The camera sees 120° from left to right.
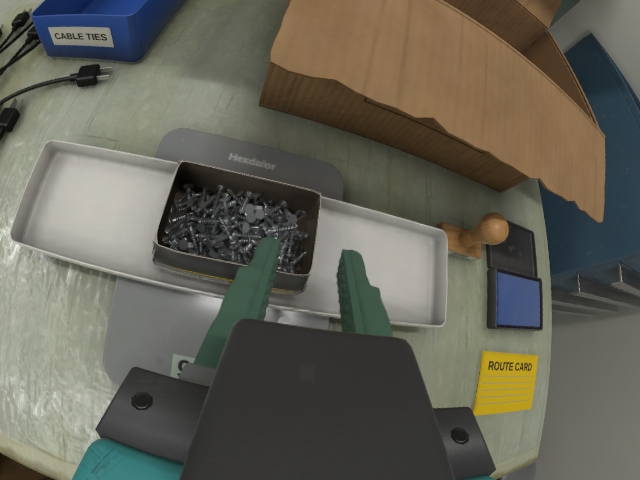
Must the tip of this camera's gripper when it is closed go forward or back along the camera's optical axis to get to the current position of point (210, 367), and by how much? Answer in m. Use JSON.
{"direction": "back", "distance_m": 0.097}

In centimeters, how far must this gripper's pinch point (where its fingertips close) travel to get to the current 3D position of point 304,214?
7.9

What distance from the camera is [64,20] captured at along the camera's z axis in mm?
177

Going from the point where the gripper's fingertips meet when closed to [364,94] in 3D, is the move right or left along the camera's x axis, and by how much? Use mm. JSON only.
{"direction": "right", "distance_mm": 29}

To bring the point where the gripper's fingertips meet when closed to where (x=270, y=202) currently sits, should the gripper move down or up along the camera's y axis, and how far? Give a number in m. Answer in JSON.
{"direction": "up", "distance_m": 0.039}

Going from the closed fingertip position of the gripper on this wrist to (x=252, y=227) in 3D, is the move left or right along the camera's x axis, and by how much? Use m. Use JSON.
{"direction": "left", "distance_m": 0.042}

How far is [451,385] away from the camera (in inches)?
10.90

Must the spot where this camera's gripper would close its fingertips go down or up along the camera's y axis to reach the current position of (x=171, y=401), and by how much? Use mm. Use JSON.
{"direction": "down", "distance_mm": 23}

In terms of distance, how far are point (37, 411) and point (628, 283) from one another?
0.827 metres

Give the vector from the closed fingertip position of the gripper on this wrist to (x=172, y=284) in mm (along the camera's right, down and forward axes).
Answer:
(-92, 20, 18)

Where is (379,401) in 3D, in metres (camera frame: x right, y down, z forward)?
(0.008, 0.021, 0.036)

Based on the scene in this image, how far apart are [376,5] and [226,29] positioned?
25.4 cm

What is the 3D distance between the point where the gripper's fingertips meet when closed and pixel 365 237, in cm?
10.7

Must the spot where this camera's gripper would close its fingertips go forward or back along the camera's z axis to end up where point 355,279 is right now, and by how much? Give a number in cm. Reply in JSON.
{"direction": "back", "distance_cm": 3.4}

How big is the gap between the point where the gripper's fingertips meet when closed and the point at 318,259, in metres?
0.078

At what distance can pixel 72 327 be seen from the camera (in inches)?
7.23

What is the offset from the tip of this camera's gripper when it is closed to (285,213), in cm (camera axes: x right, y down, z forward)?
(-2.1, -3.0, 6.7)

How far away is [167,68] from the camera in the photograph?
26.8cm

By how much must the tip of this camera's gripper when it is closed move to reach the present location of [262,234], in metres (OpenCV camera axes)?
(-0.036, -0.014, 0.051)

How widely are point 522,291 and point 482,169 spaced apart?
0.163 meters
